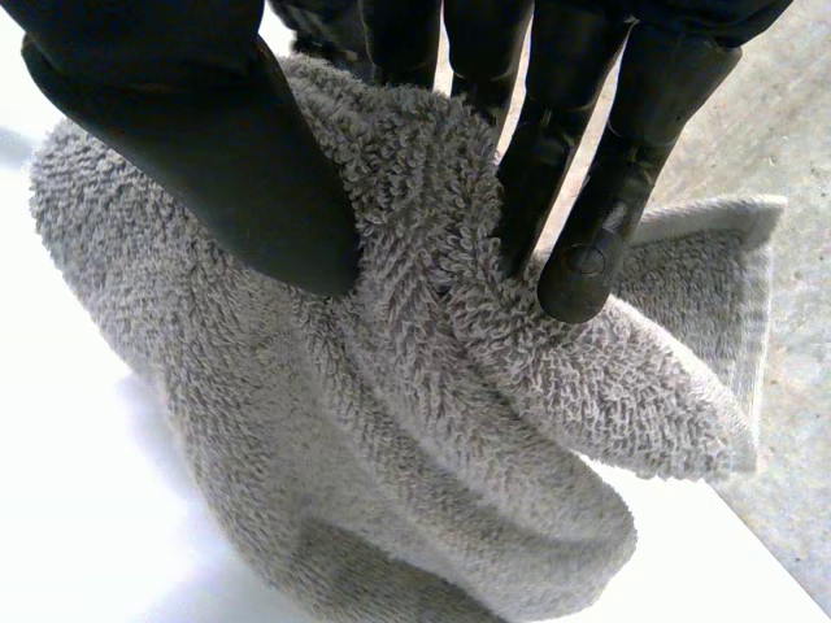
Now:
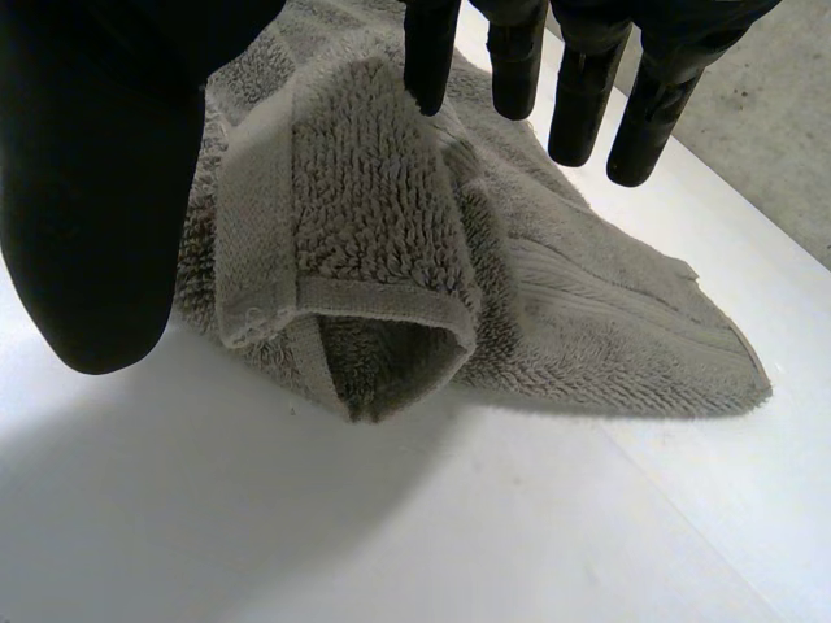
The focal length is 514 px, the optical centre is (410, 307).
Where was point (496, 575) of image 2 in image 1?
out of view
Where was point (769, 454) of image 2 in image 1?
out of view
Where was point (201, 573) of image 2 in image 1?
out of view
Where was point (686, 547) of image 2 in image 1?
out of view
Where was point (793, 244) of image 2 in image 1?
[762, 551]
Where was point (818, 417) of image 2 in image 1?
out of view
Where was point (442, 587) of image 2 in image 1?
out of view
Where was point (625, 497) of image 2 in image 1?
out of view
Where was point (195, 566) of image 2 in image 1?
out of view
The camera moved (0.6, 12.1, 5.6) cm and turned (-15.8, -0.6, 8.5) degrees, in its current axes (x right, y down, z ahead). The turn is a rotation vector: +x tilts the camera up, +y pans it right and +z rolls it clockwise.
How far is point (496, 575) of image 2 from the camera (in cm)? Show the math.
Match in image 1: out of view, so can't triangulate
Depth ≈ 13.7 cm
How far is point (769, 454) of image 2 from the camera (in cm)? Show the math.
Match in image 1: out of view, so can't triangulate
Depth ≈ 24.2 cm
